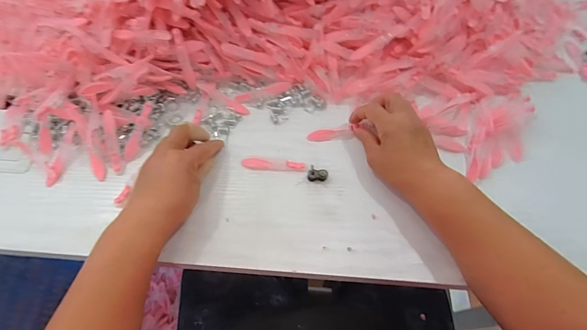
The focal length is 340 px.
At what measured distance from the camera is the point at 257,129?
0.440m

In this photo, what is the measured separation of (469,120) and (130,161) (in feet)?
1.440

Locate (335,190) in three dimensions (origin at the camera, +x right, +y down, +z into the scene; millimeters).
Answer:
(49, 30, 401)

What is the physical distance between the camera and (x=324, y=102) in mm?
463

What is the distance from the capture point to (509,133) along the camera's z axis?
433 mm

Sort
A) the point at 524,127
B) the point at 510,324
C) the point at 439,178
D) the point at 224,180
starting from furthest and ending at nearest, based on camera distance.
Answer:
the point at 524,127
the point at 224,180
the point at 439,178
the point at 510,324

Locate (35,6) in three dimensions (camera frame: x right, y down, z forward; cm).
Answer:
(-34.7, -21.4, 43.6)

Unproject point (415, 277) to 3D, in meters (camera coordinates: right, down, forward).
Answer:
(0.125, 0.115, 0.352)

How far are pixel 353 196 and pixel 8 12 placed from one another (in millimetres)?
529

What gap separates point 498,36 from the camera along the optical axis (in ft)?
1.574

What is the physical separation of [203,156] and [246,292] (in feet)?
0.733

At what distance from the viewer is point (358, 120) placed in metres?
0.432

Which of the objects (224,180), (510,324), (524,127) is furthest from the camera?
(524,127)

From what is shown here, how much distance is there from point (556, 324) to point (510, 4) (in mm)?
449

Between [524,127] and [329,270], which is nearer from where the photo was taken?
[329,270]

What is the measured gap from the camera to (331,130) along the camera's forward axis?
17.36 inches

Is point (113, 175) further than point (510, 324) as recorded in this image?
Yes

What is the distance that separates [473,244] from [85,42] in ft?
1.605

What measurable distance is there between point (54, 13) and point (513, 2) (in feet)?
2.124

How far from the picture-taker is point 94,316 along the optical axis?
0.268m

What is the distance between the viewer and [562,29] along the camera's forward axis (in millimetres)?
536

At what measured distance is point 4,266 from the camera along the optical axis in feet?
2.319

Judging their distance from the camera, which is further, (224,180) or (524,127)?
(524,127)
